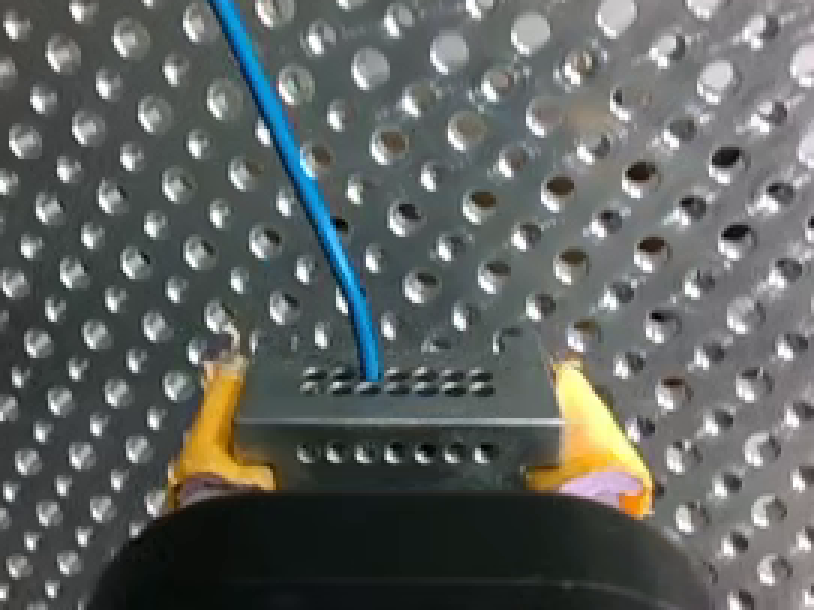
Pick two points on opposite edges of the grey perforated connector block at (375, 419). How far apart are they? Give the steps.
Actual size ≈ 4.1 cm
Edge pixels: (234, 428), (558, 409)
Size in pixels = √((558 - 234)² + (428 - 409)²) = 325 px
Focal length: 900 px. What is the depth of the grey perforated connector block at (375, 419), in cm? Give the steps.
Depth = focal length × actual size / size in pixels = 900 × 4.1 / 325 = 11.4 cm
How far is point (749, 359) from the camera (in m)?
0.235
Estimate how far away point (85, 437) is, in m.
0.286
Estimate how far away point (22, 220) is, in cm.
26.1
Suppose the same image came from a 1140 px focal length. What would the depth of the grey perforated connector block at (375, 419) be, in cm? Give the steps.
Depth = focal length × actual size / size in pixels = 1140 × 4.1 / 325 = 14.4 cm
